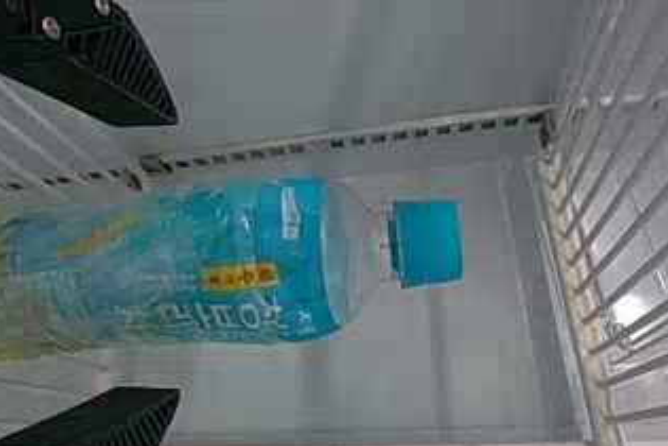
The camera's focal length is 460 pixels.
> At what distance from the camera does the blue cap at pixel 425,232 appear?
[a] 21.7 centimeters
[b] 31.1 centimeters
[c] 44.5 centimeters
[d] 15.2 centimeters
[d]
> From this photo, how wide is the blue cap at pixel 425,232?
2.2 centimeters
